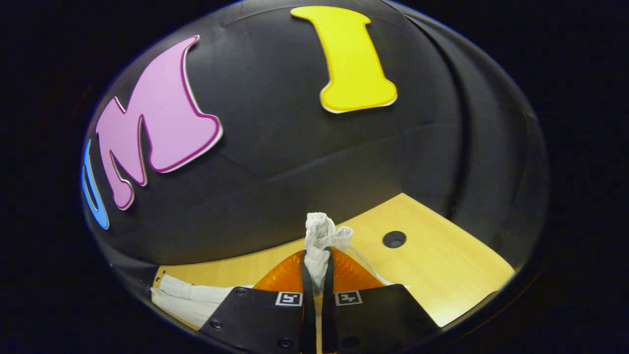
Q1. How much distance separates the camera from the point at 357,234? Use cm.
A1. about 33.2 centimeters

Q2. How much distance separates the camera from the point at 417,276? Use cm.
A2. about 16.9 centimeters

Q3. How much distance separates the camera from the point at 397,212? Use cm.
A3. about 34.5 centimeters

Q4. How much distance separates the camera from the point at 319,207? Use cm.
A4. about 34.0 centimeters

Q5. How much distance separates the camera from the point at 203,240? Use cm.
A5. about 28.5 centimeters

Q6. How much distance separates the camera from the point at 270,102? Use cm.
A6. about 20.1 centimeters

